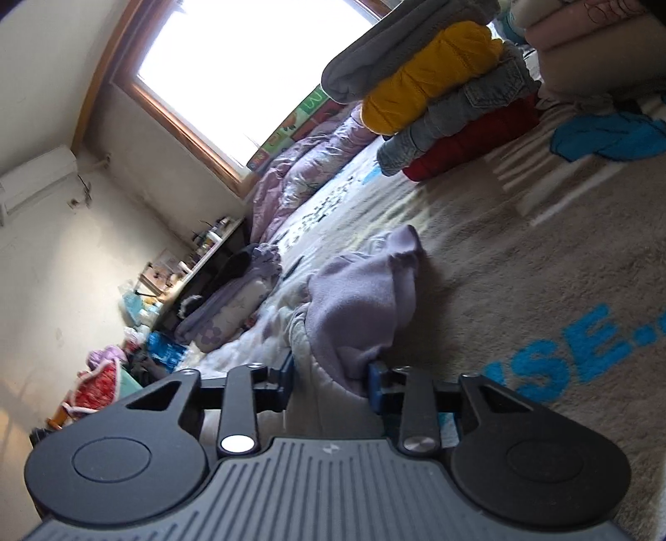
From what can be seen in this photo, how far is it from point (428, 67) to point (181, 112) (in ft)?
7.068

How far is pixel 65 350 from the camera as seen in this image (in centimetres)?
131.7

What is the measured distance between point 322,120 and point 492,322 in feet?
5.578

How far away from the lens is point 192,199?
209.2 centimetres

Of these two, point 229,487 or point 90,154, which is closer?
point 229,487

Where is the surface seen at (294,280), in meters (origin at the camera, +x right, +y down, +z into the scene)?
(-0.055, -0.001, 0.489)

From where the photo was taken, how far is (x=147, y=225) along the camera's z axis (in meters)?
2.165

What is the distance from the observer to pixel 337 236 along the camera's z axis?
1.589 ft

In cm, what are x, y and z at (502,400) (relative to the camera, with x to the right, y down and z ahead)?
(4.7, 3.3, 7.0)

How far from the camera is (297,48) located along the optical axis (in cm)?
142.8

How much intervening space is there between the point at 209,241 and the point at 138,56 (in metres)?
1.561

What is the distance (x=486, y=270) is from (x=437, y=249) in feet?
0.225

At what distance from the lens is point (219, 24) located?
1.370 m

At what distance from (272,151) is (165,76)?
1.064m

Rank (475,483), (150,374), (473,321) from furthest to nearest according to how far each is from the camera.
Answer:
1. (150,374)
2. (473,321)
3. (475,483)

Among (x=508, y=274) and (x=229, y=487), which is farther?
(x=508, y=274)

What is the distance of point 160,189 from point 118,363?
1.499m

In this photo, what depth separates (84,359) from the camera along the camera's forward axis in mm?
1383

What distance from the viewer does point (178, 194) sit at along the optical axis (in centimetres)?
209.4

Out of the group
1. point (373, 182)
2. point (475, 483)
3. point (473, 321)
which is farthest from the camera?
point (373, 182)

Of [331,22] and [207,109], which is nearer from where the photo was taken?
[331,22]

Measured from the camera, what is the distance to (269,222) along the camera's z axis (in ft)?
5.408

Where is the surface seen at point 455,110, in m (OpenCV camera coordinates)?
(0.127, -0.173, 0.261)
